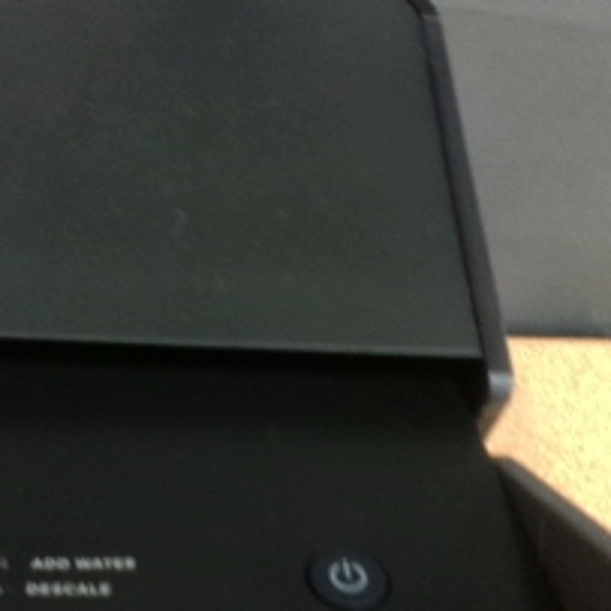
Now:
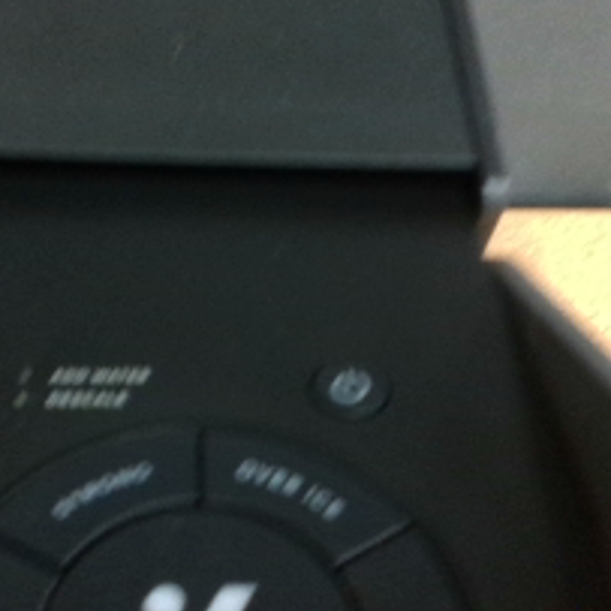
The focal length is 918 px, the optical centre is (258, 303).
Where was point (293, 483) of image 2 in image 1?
out of view
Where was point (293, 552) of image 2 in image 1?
out of view
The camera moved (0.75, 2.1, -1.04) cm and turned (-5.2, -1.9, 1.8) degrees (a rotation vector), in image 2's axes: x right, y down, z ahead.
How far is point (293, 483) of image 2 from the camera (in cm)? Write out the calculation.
Same point in image 1: out of view, so can't triangulate
Depth by eye: about 13.5 cm
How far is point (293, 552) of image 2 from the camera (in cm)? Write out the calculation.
Same point in image 1: out of view, so can't triangulate
Depth by eye: about 13.0 cm
